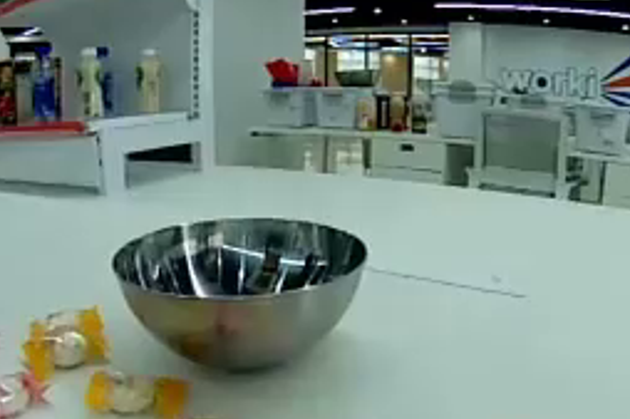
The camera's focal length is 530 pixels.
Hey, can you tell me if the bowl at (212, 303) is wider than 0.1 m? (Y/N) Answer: Y.
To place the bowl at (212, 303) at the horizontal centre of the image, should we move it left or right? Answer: Right.
